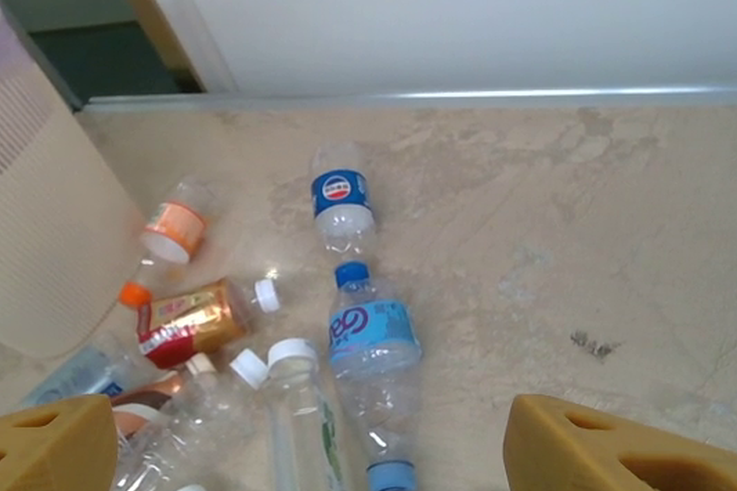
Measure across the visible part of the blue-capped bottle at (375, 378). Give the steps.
Real size ≈ 6.2 cm
Endpoints: (336, 378), (418, 378)
Size in pixels = 418 - 336 = 82 px
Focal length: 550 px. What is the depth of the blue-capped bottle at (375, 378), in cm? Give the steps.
Depth = focal length × real size / size in pixels = 550 × 6.2 / 82 = 41.6 cm
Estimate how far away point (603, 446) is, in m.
0.07
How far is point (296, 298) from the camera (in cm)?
52.6
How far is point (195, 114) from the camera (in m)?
0.79
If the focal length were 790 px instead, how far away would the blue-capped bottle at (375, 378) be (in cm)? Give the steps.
Depth = focal length × real size / size in pixels = 790 × 6.2 / 82 = 59.7 cm
